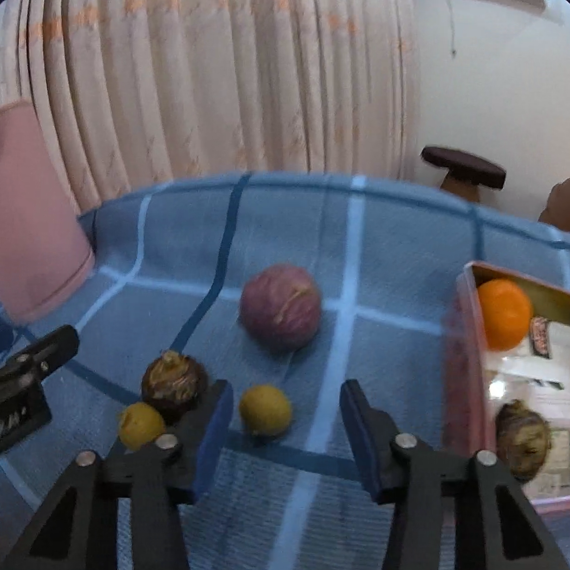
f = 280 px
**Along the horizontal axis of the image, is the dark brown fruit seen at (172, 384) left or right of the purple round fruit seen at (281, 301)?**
left

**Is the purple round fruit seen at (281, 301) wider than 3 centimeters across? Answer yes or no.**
yes

